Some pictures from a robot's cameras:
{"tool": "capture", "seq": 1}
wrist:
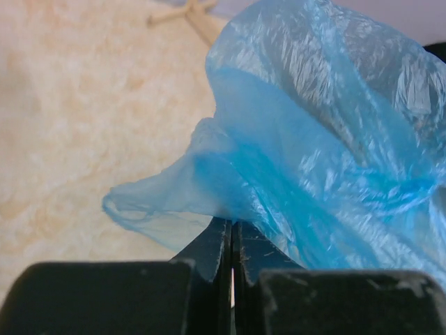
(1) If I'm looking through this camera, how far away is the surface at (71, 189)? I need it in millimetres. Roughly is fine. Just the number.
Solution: 446
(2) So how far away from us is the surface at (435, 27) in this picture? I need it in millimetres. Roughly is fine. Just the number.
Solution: 701
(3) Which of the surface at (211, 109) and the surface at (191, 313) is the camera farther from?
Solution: surface at (211, 109)
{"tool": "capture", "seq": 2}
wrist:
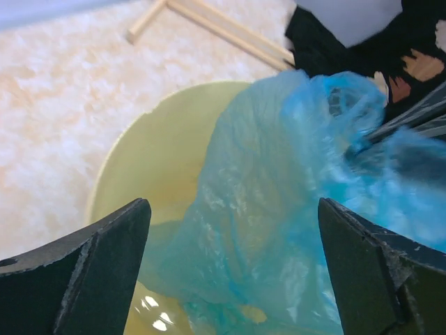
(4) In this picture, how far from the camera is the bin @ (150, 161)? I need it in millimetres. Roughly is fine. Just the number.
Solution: 227
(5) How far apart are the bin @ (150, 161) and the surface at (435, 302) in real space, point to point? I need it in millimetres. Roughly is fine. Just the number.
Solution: 195
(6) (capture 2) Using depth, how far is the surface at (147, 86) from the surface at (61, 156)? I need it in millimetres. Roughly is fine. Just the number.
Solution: 180
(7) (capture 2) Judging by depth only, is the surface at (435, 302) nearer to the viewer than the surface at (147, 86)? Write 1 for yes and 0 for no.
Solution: 1
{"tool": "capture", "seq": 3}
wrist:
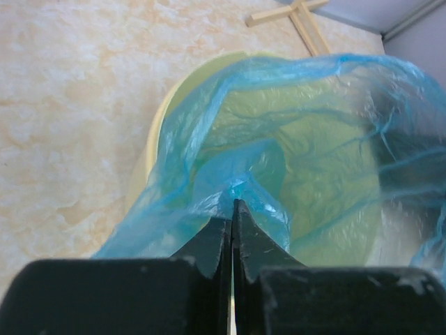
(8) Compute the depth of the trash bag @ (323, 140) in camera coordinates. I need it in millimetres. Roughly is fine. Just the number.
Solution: 236
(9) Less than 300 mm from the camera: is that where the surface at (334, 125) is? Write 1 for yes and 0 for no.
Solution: 1
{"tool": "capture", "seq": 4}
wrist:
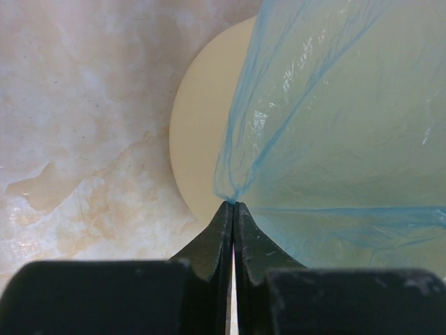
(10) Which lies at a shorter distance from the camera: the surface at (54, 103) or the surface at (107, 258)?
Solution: surface at (54, 103)
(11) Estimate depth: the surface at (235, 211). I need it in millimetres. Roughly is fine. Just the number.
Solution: 127
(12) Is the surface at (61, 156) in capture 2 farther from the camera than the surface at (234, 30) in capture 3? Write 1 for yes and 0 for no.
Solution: 0
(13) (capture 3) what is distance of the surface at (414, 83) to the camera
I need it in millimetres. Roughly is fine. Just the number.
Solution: 215
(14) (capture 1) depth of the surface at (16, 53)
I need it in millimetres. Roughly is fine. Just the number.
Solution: 485
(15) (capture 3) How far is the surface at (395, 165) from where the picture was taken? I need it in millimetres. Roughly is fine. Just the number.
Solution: 224
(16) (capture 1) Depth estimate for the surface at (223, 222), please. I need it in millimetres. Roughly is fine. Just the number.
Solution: 112
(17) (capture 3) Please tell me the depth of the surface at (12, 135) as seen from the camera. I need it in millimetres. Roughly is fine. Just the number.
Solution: 392
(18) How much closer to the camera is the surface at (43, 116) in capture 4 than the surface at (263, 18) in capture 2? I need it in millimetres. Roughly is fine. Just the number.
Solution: 498
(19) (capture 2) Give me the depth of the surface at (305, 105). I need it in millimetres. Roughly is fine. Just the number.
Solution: 169
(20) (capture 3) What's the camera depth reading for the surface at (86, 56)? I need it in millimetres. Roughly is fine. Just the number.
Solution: 459
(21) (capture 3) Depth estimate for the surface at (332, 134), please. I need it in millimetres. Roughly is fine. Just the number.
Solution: 235
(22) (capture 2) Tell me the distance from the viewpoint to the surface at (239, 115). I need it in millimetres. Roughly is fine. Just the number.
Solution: 196
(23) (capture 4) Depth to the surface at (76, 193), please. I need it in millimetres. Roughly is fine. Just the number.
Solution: 215
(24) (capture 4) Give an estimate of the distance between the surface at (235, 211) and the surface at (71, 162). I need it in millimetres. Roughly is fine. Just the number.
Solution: 139
